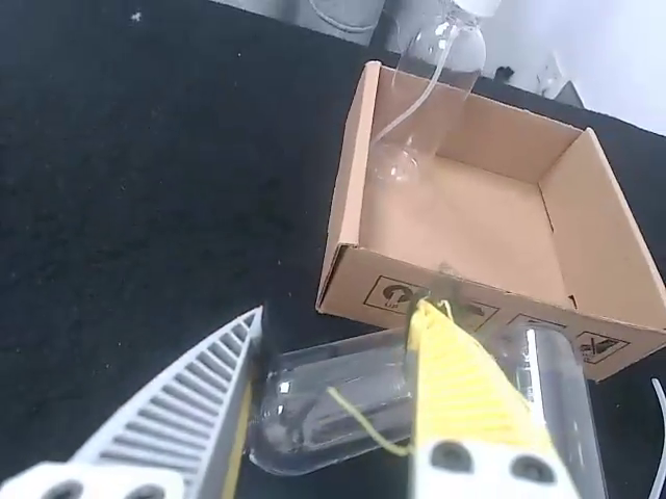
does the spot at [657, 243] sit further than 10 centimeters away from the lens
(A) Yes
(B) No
A
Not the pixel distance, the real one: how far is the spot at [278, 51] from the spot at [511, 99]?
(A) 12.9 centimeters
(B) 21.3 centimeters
B
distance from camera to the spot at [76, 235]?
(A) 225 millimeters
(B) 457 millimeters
A
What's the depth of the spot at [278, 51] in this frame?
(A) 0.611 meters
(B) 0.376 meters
B
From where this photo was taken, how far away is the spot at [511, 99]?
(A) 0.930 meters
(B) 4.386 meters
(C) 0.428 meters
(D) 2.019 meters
C
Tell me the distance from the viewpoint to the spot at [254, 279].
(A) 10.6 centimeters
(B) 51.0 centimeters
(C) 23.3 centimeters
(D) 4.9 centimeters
C
